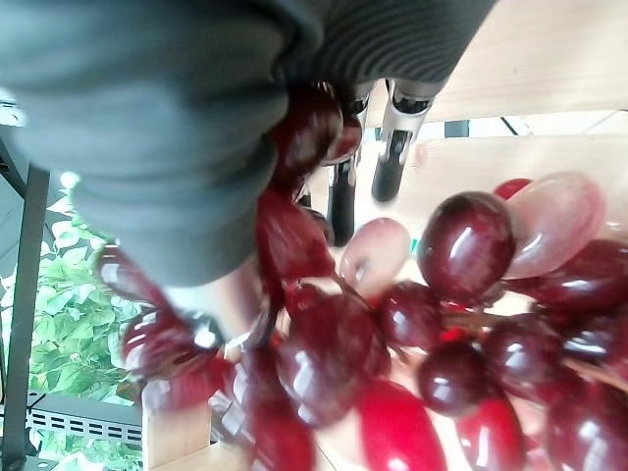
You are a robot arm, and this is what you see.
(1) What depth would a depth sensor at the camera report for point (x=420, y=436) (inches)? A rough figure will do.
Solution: 4 inches
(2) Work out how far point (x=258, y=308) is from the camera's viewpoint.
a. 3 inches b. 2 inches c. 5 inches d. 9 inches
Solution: a. 3 inches
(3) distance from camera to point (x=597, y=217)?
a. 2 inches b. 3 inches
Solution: b. 3 inches
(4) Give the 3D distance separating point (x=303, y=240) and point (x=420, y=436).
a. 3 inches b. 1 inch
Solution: a. 3 inches
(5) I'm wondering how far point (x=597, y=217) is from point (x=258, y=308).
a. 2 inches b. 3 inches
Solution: b. 3 inches
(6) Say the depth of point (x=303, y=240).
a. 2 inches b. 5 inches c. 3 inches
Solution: c. 3 inches
